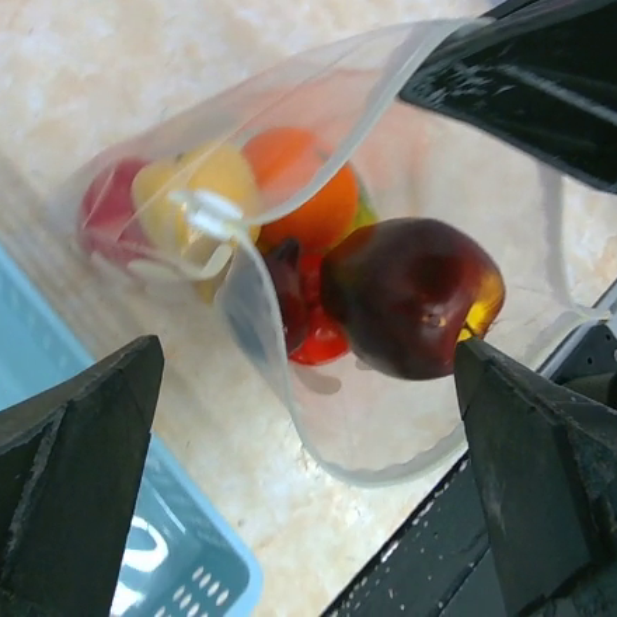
Prompt: left or right: the dark maroon apple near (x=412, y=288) position relative to gripper in the image?
Response: Right.

Prompt: In the direction the gripper is pointing, would moving 9.9 centimetres take the fingertips beyond the dark maroon apple? Yes or no?
Response: Yes.

